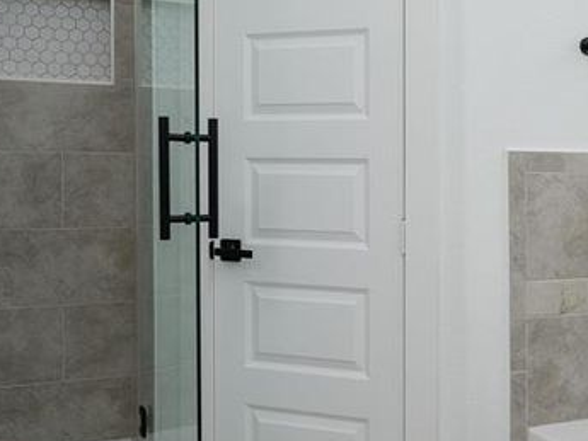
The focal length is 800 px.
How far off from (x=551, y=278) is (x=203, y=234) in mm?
1016

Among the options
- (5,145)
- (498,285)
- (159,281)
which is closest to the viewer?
(498,285)

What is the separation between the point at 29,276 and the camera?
11.0ft

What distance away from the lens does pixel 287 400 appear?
240 cm

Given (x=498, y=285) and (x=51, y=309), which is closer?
(x=498, y=285)

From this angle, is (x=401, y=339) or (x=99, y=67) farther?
(x=99, y=67)

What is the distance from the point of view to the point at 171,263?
239 centimetres

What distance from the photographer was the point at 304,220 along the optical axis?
7.71ft

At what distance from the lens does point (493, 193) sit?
2.15 meters

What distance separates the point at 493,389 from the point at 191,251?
0.91 metres

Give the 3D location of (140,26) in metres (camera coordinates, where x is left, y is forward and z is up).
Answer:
(0.49, 2.73, 0.64)

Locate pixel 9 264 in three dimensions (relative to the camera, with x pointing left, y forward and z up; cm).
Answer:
(109, 333, -17)

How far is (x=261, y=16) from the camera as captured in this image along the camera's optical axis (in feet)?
7.82

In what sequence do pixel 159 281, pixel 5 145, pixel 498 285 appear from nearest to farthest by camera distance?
pixel 498 285 < pixel 159 281 < pixel 5 145

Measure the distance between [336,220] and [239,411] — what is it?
66 centimetres

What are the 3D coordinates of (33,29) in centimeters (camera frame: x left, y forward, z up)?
(101, 335, 76)

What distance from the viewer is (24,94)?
10.9 feet

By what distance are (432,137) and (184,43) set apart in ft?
2.28

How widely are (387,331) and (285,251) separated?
15.2 inches

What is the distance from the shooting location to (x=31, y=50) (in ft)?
11.0

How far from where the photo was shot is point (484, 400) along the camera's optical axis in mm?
2164

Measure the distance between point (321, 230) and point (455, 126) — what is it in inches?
19.6

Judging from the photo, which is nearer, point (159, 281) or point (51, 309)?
point (159, 281)
